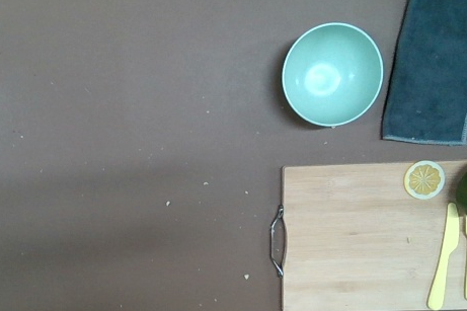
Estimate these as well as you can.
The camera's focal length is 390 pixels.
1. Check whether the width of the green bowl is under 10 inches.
Yep.
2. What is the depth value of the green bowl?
The green bowl sits about 21.8 inches away.
